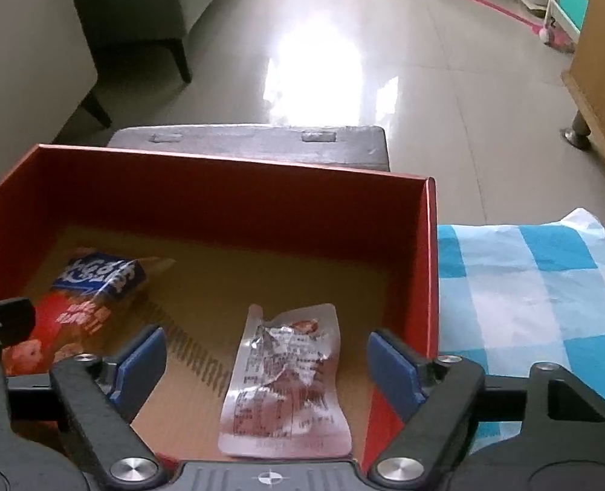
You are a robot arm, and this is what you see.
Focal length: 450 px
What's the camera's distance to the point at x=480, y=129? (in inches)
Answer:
Estimated at 30.9 in.
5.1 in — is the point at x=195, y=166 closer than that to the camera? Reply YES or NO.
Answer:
NO
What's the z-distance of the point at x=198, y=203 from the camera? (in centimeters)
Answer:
28.7 cm, roughly.
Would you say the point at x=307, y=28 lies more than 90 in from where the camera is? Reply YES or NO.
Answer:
NO
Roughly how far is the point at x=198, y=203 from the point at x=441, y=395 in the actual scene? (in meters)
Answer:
Around 0.234 m.
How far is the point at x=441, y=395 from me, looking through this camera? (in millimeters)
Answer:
81 mm or so.
